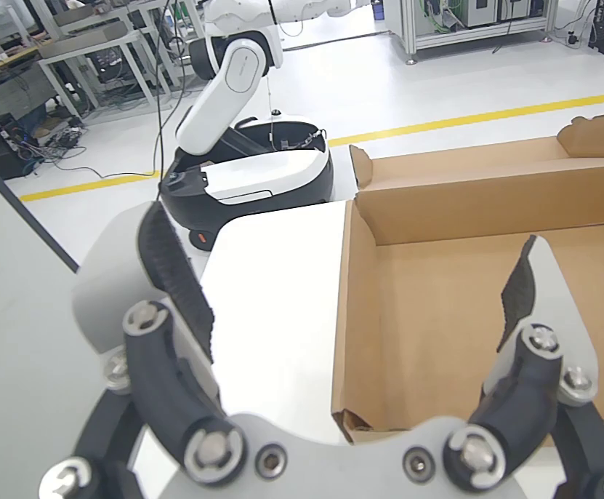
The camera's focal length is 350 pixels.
Which is nearer to the camera, would you say: the point at column 589, row 25 or the point at column 455, row 393?
point at column 455, row 393

What's the depth of the point at column 381, row 80 in this frame in feet? Digits only.
8.5

Estimate how far from the lens the point at column 351, row 330 is. Answer in feet. Digits only.
0.8

